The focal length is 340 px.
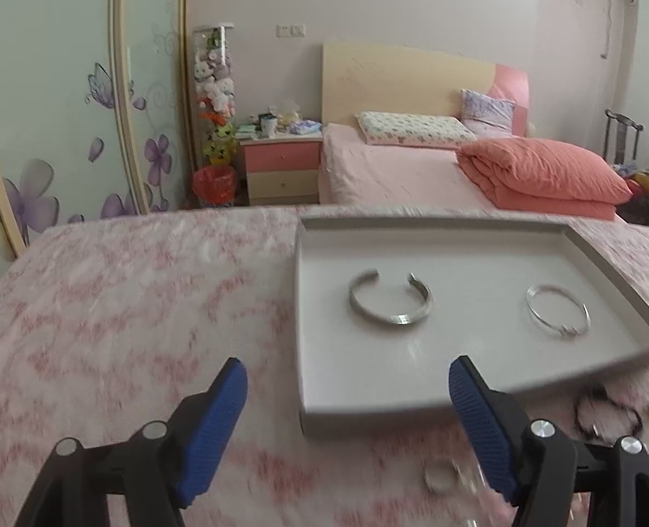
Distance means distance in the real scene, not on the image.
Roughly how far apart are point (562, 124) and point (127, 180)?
304.5 centimetres

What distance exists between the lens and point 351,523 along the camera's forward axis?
13.2cm

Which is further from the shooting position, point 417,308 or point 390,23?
point 390,23

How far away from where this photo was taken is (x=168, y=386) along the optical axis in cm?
20.1

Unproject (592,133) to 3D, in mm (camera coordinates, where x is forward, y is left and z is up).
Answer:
(2120, -2357, 1215)

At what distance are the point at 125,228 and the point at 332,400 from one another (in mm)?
357

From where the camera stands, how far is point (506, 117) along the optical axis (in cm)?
189.4

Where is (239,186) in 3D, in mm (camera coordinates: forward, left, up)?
(2041, 536, 489)

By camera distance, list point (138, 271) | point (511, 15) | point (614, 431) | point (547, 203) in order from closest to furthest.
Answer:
point (614, 431) → point (138, 271) → point (547, 203) → point (511, 15)

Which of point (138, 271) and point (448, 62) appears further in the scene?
point (448, 62)

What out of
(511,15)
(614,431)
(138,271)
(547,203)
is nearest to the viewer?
(614,431)

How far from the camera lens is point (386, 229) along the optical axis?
1.088 feet

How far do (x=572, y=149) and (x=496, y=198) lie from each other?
1.574ft

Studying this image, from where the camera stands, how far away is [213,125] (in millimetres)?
1867

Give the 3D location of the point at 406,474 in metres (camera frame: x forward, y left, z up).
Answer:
(0.153, -0.043, -0.115)

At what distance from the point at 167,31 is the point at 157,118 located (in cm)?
55.5

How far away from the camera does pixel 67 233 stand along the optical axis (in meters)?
0.385

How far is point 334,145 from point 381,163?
1.085 ft

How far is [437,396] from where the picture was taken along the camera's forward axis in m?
0.195

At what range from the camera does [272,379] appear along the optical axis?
0.688 ft

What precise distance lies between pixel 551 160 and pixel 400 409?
4.296 ft

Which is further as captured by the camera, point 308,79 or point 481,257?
point 308,79

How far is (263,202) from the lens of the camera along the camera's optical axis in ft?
6.595
